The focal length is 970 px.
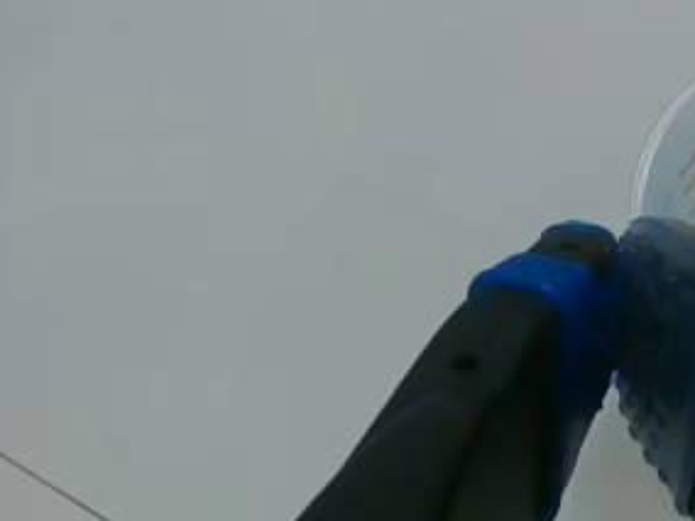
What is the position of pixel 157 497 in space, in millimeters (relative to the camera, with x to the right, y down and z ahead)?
(-54, 69, 297)

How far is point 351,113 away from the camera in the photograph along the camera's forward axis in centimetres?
33.6

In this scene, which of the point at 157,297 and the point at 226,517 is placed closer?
the point at 226,517

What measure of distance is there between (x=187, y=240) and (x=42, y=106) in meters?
0.093

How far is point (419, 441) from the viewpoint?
0.074 m

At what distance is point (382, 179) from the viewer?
32.0 cm

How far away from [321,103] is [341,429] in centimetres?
11.8

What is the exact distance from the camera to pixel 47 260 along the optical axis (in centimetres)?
35.0

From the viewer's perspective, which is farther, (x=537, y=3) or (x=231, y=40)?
(x=231, y=40)

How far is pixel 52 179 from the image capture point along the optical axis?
36.5 centimetres

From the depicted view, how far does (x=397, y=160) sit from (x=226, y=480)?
0.372 feet

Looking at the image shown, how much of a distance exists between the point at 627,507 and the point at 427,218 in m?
0.110

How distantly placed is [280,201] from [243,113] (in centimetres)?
4.1

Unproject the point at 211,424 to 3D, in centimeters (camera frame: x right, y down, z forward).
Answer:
(-3.9, 4.9, 30.2)

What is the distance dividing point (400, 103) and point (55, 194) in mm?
126

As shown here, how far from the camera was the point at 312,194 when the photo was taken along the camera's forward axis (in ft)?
1.070

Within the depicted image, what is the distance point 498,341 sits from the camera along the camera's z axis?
87mm

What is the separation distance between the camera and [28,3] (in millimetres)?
411

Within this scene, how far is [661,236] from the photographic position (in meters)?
0.104

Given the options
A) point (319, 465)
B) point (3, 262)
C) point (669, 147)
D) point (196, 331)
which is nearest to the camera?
point (669, 147)

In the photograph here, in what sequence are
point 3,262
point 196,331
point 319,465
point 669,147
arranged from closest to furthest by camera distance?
point 669,147 → point 319,465 → point 196,331 → point 3,262

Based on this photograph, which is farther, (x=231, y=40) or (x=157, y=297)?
(x=231, y=40)

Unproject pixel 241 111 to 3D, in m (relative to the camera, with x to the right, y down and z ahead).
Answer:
(-0.037, -0.053, 0.352)
